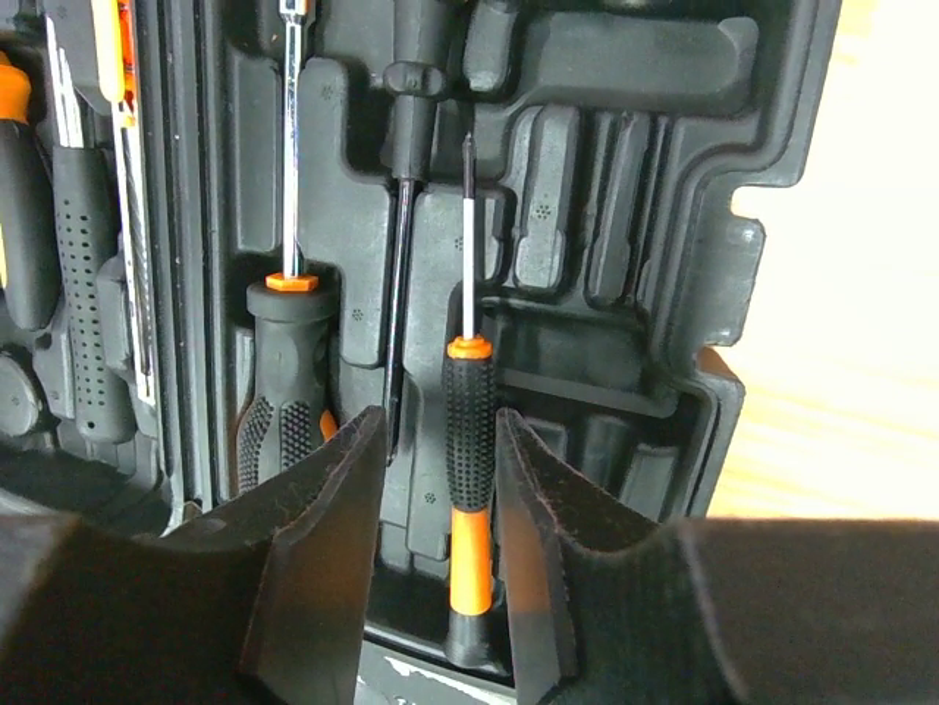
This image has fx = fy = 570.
<question>Tell me if the tool case near column 624, row 116 is further right than the fingers. True or false?</question>
<answer>True</answer>
<question>Find the depth of the tool case near column 624, row 116. Give it in cm. A rough figure will do. Leave out the unit.</question>
<answer>12</answer>
<question>Do you know how far the fingertips are from the slim screwdriver near column 467, row 363? Give it in cm. A rough figure will do. Leave out the unit.</question>
<answer>2</answer>
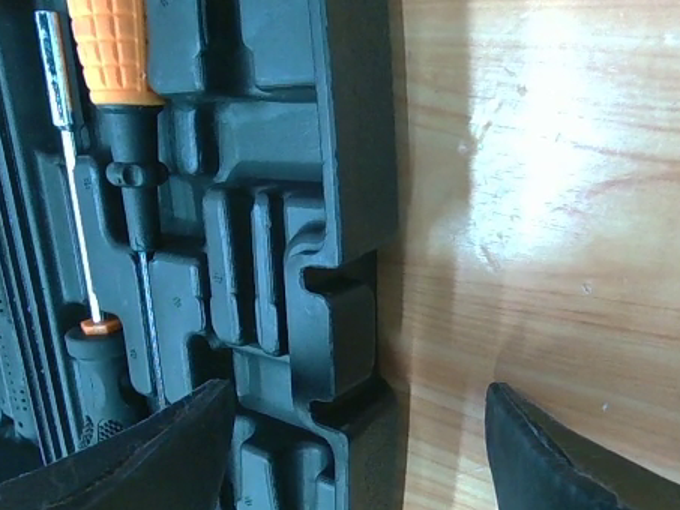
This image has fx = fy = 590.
<question>Tell me if the tool case near column 269, row 60 is further right than the fingers. True or false?</question>
<answer>False</answer>
<question>Find the depth of the tool case near column 269, row 60. Give it in cm. A rough figure will do. Leave out the unit.</question>
<answer>13</answer>
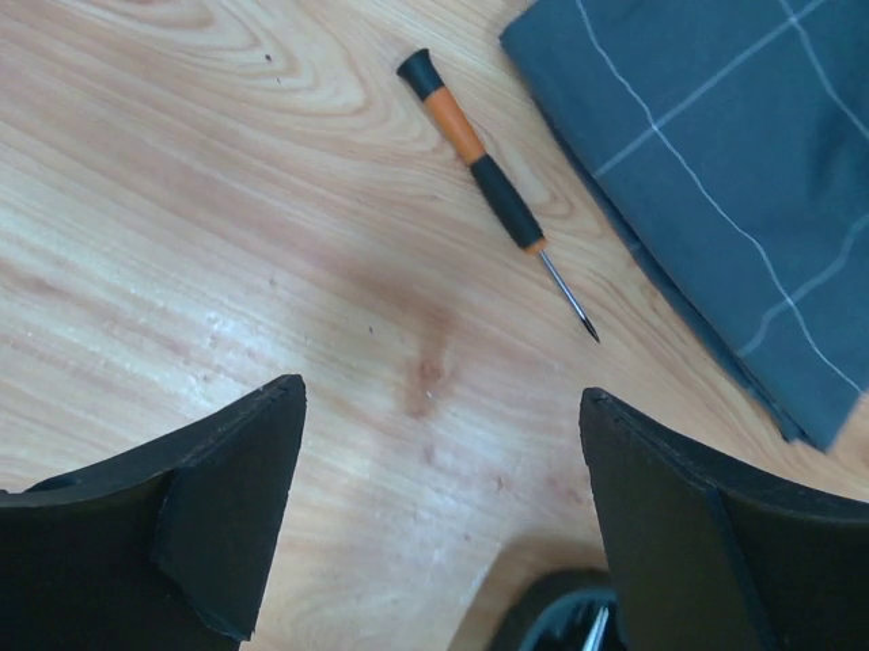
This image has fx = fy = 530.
<question>Tell me if the slim screwdriver near column 417, row 71 is further right than the fingers. True or false?</question>
<answer>False</answer>
<question>Find the depth of the slim screwdriver near column 417, row 71. Give it in cm. A rough figure will do. Leave out the unit.</question>
<answer>21</answer>
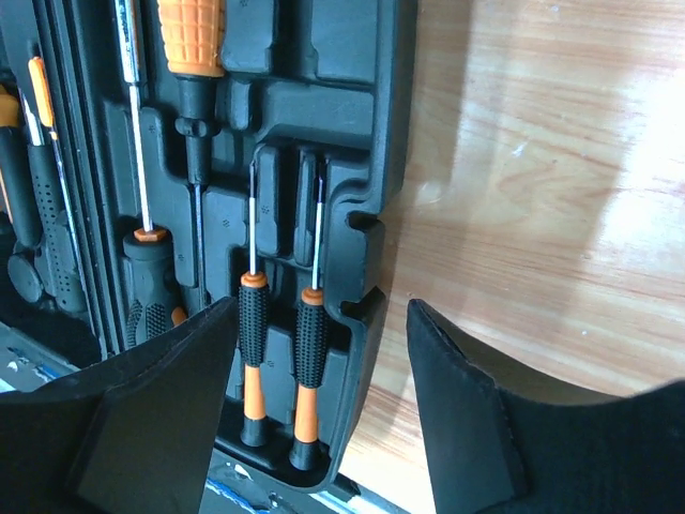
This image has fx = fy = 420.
<question>Find the depth of the slim screwdriver near column 313, row 318. Give it in cm. A rough figure will do. Leave out the unit.</question>
<answer>16</answer>
